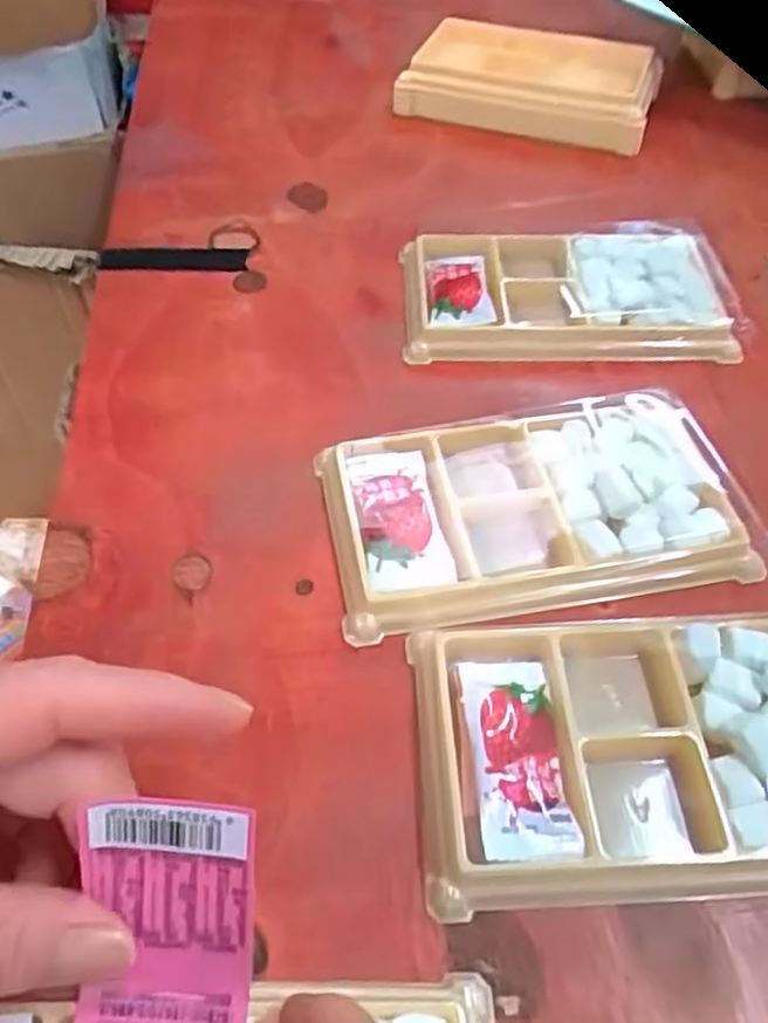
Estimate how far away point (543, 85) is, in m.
0.448
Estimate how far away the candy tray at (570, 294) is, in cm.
34.9
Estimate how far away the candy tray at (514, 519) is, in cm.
27.0
